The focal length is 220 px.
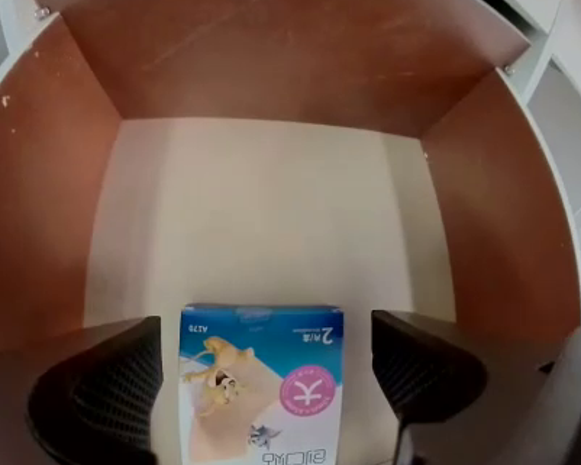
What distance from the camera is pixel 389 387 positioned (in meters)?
0.091

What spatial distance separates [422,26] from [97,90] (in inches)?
8.31

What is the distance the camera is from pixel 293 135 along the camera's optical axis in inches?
6.41

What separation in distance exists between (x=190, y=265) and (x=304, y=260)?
2.92 inches

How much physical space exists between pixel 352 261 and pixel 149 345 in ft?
0.426

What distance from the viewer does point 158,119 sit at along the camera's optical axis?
0.468 ft

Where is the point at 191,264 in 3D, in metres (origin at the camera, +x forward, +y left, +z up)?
(0.131, 0.062, -0.021)

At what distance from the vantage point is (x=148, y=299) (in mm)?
123

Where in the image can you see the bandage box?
(261, 404)

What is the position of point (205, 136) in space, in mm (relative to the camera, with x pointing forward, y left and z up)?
(148, 64, 72)

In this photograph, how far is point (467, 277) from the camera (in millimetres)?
146

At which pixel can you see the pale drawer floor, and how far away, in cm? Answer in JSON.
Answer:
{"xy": [265, 200], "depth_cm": 14.7}

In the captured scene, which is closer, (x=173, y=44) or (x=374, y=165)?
(x=173, y=44)

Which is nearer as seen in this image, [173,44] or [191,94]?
[173,44]

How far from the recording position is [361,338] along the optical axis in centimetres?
14.0

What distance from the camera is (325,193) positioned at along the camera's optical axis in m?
0.156

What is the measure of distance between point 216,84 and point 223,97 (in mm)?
13

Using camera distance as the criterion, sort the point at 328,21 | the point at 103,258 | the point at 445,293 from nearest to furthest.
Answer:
the point at 328,21 → the point at 103,258 → the point at 445,293

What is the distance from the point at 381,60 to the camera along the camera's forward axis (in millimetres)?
107
